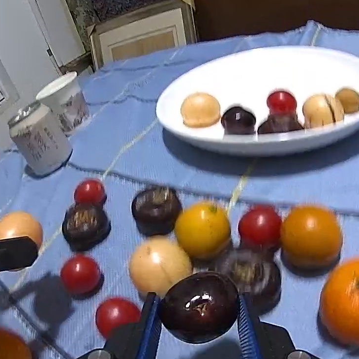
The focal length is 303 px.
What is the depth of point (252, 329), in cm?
9.3
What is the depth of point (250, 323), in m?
0.096
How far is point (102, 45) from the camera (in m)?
1.389
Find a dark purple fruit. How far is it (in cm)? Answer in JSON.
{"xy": [200, 308], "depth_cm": 10.6}
